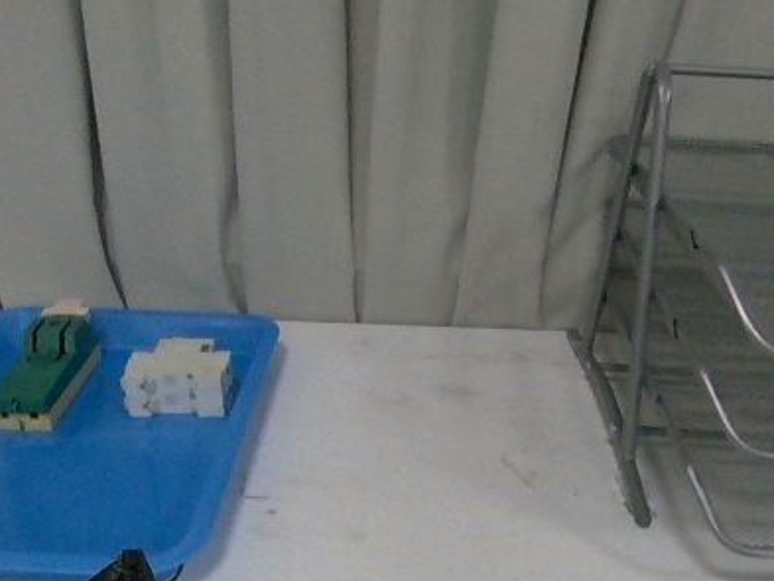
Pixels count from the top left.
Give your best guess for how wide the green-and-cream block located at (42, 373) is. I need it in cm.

About 5.2 cm.

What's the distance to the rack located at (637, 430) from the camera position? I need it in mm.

About 554 mm.

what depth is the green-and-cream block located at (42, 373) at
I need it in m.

About 0.598 m.

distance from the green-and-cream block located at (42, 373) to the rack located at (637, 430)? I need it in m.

About 0.444 m.

